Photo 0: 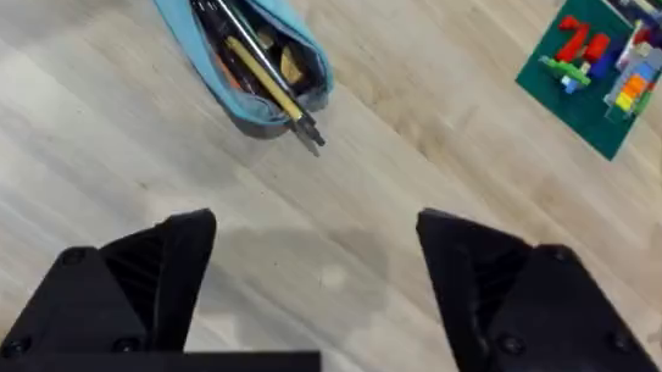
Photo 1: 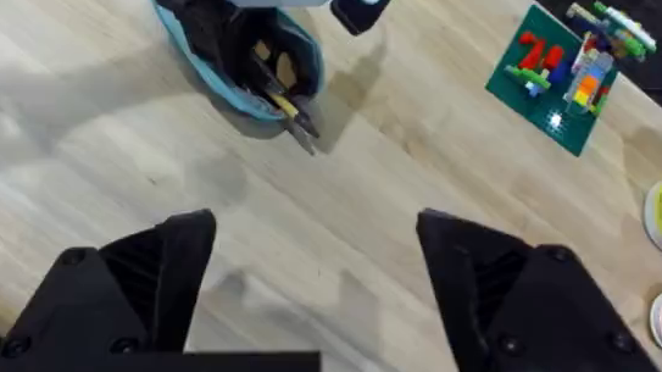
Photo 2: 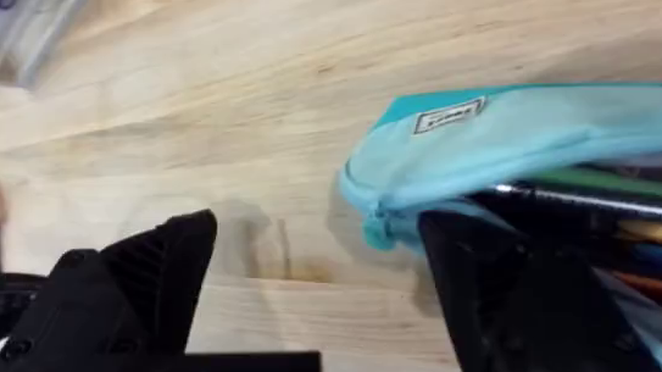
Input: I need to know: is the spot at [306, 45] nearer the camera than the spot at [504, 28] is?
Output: No.
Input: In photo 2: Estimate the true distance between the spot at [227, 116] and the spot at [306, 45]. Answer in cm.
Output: 8.7
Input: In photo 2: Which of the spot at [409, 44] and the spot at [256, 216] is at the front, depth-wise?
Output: spot at [409, 44]
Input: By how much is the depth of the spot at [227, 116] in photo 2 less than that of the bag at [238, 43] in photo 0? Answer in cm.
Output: 8.1
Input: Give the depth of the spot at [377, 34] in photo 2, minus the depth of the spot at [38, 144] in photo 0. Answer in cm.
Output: -12.6
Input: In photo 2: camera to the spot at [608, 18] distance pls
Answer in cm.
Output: 22.0
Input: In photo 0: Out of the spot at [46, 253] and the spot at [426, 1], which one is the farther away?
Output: spot at [426, 1]
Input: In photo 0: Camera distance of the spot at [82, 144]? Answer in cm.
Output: 41.6
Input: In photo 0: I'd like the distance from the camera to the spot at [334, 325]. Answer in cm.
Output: 46.5
